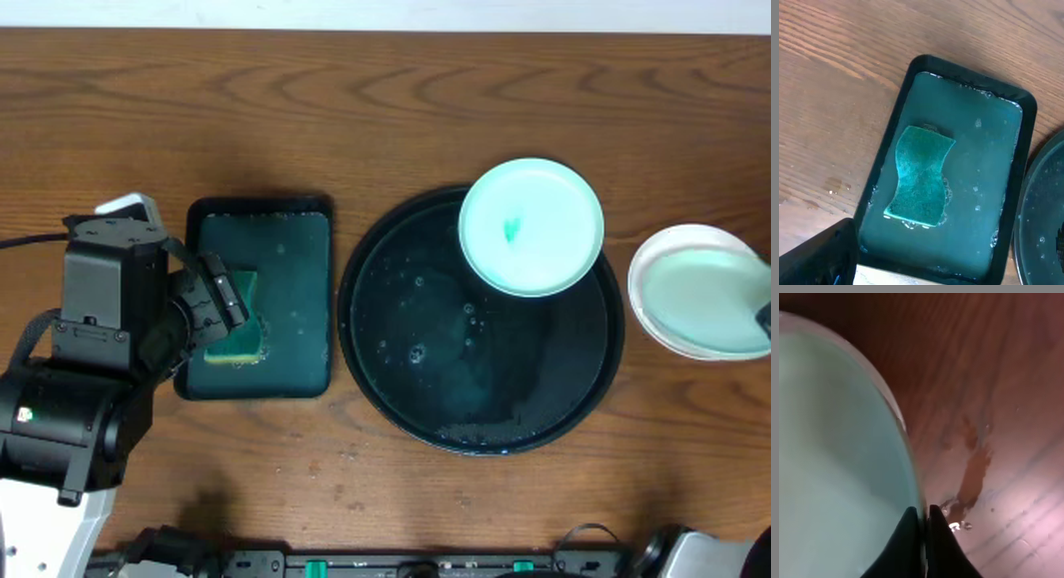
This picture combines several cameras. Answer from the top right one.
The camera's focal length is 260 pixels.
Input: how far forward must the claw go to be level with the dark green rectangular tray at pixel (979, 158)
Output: 24.8 centimetres
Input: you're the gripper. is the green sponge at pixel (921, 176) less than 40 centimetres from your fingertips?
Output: yes
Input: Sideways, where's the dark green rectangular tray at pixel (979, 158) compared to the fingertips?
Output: 3.0 centimetres right
